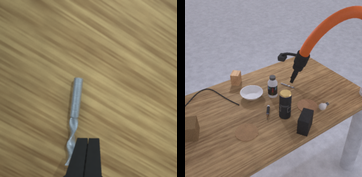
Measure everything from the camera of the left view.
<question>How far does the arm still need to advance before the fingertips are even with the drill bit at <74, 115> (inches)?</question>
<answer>0.8 in.</answer>
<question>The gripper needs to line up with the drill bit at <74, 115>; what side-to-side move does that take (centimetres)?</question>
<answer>Left by 1.5 cm.</answer>
